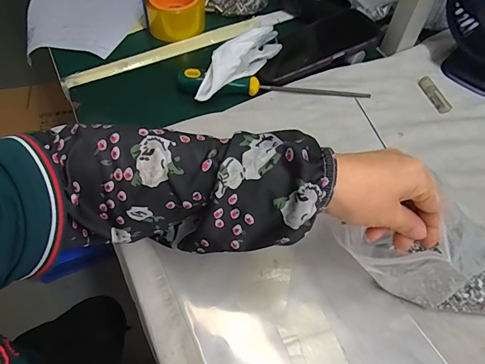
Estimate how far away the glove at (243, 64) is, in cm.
49.4
